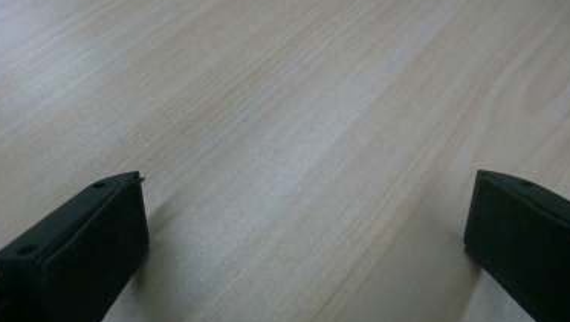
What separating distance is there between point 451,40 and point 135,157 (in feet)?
0.434

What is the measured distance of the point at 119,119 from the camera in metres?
0.117

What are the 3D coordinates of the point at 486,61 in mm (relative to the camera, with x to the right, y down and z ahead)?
(81, -40, 134)

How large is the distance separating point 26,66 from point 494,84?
18.2 cm

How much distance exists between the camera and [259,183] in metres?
0.108

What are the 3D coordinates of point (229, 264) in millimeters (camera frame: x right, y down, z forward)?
(-16, 30, 97)

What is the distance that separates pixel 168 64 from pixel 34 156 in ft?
0.185

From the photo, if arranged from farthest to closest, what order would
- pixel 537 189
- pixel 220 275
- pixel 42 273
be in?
1. pixel 220 275
2. pixel 537 189
3. pixel 42 273

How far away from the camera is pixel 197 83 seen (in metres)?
0.125

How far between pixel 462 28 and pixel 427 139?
0.061m

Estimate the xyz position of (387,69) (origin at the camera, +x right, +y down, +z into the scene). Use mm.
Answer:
(40, -36, 131)

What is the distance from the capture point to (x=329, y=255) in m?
0.099

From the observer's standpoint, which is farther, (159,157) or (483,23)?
(483,23)

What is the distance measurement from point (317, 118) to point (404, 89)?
37 mm

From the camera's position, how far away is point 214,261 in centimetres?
9.7

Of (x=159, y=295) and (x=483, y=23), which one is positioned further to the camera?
(x=483, y=23)

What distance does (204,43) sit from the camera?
134 millimetres

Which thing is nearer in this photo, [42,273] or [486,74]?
[42,273]

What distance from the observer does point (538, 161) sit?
115mm

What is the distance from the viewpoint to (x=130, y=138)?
0.114m

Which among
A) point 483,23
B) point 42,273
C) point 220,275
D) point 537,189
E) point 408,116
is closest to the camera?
point 42,273

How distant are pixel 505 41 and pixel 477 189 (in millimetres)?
90

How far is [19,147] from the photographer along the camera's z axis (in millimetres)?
111
